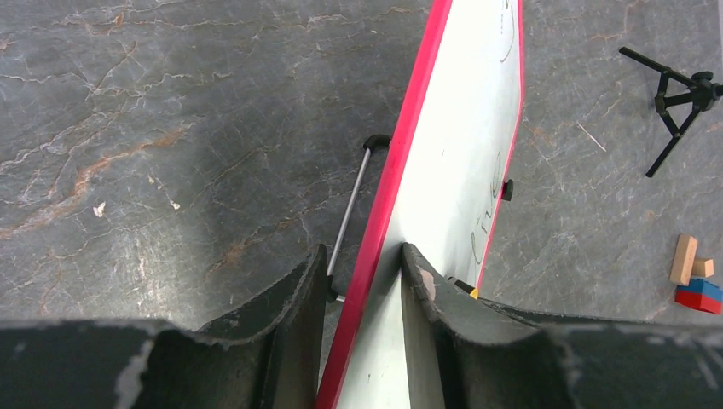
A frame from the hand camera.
What forward advance puts the fingertips level with the thin metal rod seen at x=367, y=153?
(A) 2 cm
(B) 4 cm
(C) 8 cm
(D) 17 cm
-> D
